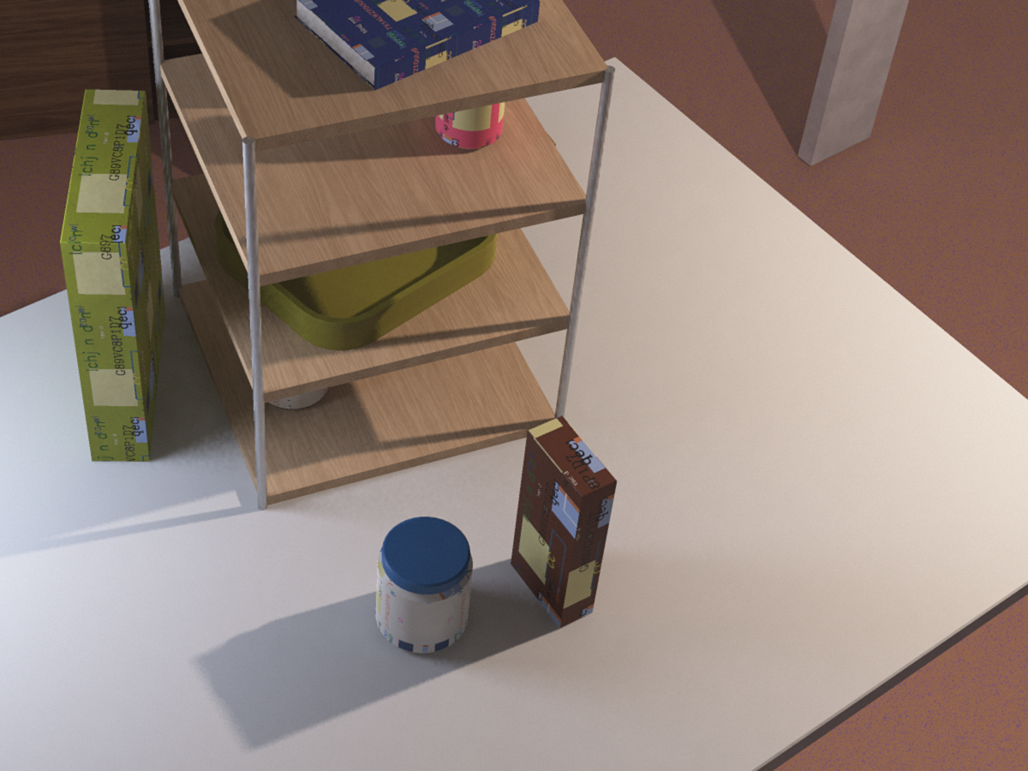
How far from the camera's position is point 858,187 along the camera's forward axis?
356.9cm

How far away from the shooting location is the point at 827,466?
1.881 m

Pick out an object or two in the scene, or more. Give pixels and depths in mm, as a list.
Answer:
- box (115, 274): 1622 mm

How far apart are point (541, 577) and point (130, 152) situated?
550mm

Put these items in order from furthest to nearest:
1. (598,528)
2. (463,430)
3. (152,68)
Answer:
(152,68), (463,430), (598,528)

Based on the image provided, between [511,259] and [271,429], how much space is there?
29.8cm

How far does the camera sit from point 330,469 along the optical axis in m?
1.809

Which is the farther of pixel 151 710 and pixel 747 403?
pixel 747 403

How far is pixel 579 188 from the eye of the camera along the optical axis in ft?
5.467

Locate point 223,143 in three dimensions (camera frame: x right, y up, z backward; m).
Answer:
(-0.267, 0.222, -1.670)

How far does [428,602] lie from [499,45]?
49.3 cm

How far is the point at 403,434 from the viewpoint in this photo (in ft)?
6.061

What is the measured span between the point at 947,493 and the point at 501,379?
0.475m

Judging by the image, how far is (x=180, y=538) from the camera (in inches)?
69.07

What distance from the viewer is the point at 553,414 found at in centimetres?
188.2

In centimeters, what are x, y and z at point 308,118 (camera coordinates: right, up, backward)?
(-16.6, 21.6, -146.9)

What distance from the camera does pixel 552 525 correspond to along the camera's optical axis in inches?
64.83

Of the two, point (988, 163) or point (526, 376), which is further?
point (988, 163)
